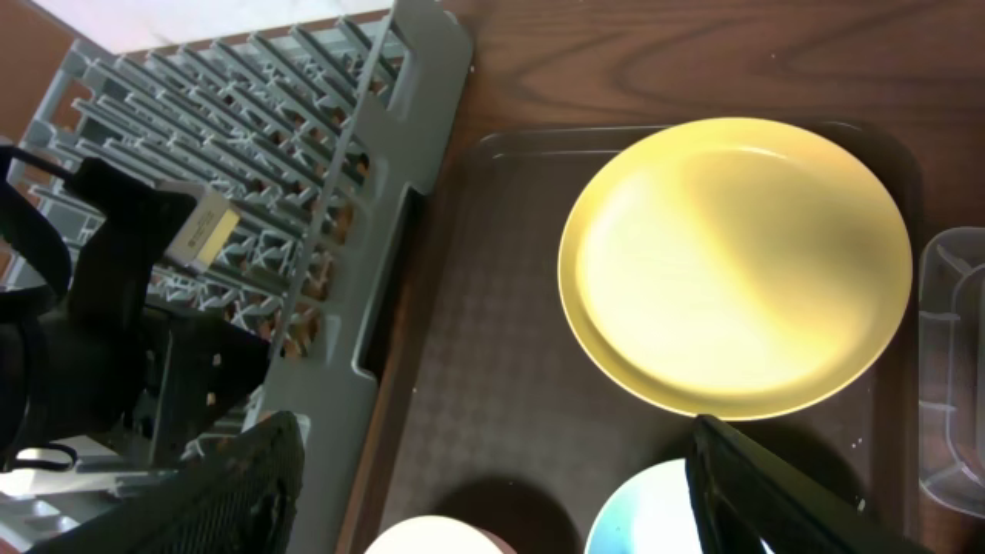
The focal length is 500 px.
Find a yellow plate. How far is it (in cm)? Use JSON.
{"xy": [736, 263], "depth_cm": 29.8}
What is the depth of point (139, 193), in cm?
24.1
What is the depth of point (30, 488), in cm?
36.0
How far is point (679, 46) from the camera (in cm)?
36.9
